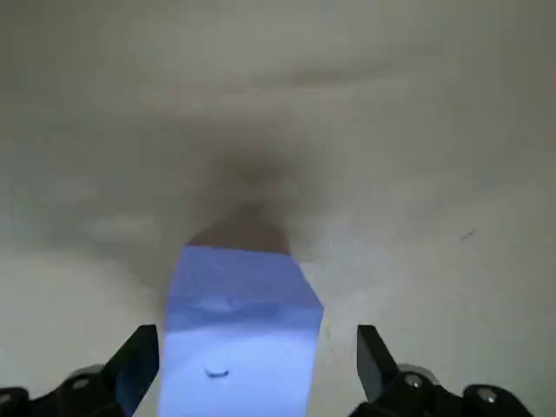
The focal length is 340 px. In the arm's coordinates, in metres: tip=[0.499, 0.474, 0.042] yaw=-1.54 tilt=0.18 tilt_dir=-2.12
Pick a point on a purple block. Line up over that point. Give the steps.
Purple block: at (241, 317)
Going straight down, the gripper lands at: (260, 327)
Error right in the picture ≈ -0.009 m
Error up in the picture ≈ 0.022 m
Picture right, in the arm's axes = (cos(yaw), sin(yaw)) = (cos(-1.54), sin(-1.54)) = (0.031, -1.000)
Picture up, in the arm's axes = (-sin(yaw), cos(yaw)) = (1.000, 0.031)
Move = error right × picture right + error up × picture up = -0.009 × (0.031, -1.000) + 0.022 × (1.000, 0.031) = (0.022, 0.010) m
Goal = tip + move = (0.499, 0.474) + (0.022, 0.010) = (0.521, 0.484) m
Distance to move = √(0.022² + 0.010²) = 0.024 m
Lined up before moving (within 0.02 m)? 0.024 ≥ 0.02, so no
